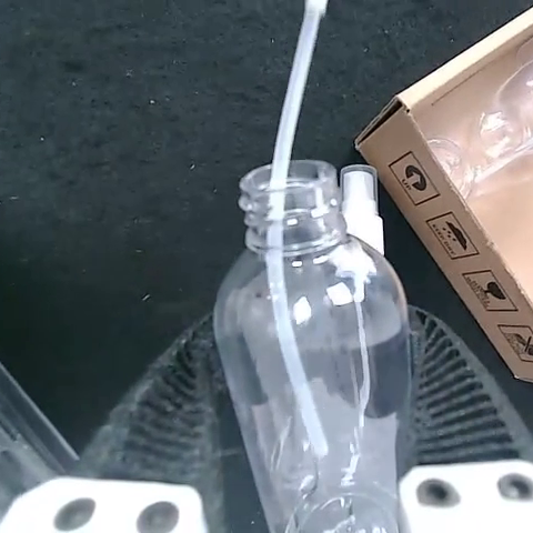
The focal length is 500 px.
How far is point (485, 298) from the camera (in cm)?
24.1
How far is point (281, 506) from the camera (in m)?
0.116
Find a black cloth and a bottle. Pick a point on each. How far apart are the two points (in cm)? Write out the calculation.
Black cloth: at (132, 111), depth ≈ 22.6 cm
Bottle: at (337, 485), depth ≈ 11.2 cm
Gap across the image ≈ 14.8 cm
Depth gap = 22.6 - 11.2 = 11.4 cm
Distance = sqrt(gap across the image^2 + depth gap^2) = sqrt(14.8^2 + 11.4^2) = 18.7 cm
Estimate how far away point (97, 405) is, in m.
0.206
